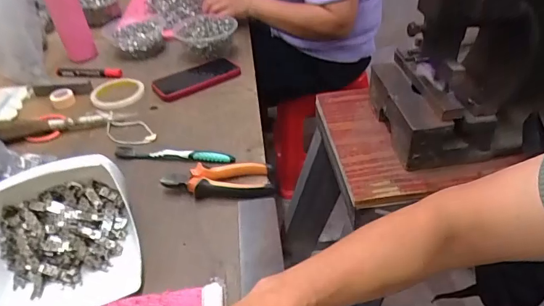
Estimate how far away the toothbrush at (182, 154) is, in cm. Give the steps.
Edge pixels: (115, 152), (234, 158)
Physical size across the view ≈ 18.1 cm
Size in the image = √((234 − 115)² + (158 − 152)²) = 119 px
Focal length ≈ 400 px
Depth = focal length × physical size ÷ size in the image = 400 × 18.1 ÷ 119 = 60.8 cm
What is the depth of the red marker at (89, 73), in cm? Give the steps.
Edge pixels: (56, 72), (122, 73)
Physical size across the view ≈ 13.8 cm
Size in the image = √((122 − 56)² + (73 − 72)²) = 66 px
Depth = focal length × physical size ÷ size in the image = 400 × 13.8 ÷ 66 = 83.6 cm
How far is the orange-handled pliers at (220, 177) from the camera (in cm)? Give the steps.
Edge pixels: (159, 181), (272, 181)
Physical size across the view ≈ 15.5 cm
Size in the image = 272 − 159 = 113 px
Depth = focal length × physical size ÷ size in the image = 400 × 15.5 ÷ 113 = 54.9 cm
